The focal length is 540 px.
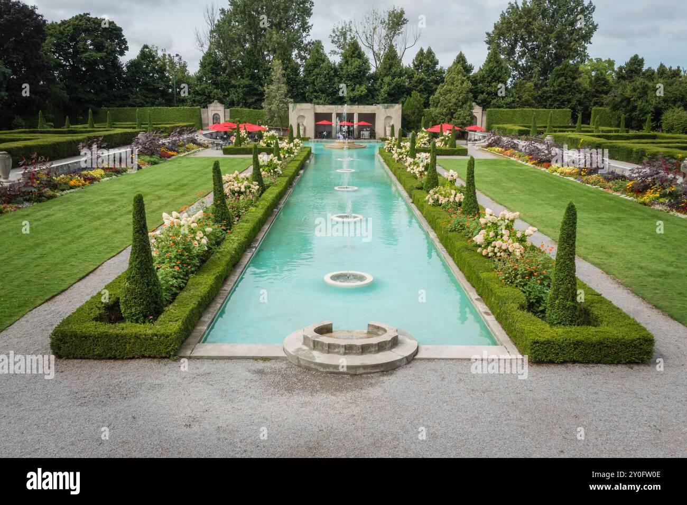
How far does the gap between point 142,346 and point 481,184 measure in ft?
66.6

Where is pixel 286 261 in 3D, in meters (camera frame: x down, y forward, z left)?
(0.22, 13.84, 1.48)

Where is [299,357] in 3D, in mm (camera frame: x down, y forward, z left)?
(1567, 7996, 656)

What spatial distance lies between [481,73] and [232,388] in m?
57.4

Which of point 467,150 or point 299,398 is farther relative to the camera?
point 467,150

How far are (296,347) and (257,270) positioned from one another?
16.7ft

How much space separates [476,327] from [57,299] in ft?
26.0

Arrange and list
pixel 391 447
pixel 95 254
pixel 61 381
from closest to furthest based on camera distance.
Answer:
1. pixel 391 447
2. pixel 61 381
3. pixel 95 254

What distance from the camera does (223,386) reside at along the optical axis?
7340mm

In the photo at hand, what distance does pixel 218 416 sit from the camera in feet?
21.6

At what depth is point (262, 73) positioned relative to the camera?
61344 mm

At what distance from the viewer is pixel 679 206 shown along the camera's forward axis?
18.4m

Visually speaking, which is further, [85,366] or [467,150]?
[467,150]

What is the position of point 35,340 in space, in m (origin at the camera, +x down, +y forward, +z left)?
(1.40, 8.52, 4.88)

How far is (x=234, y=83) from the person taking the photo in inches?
2403

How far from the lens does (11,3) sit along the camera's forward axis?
4078cm

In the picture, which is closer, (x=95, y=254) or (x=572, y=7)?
(x=95, y=254)

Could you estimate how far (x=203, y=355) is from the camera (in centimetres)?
821

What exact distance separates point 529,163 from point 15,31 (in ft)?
129

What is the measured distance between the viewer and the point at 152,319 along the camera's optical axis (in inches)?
346

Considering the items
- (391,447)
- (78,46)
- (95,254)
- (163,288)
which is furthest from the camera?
(78,46)

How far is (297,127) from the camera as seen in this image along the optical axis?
5091cm

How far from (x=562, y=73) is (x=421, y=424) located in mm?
60971
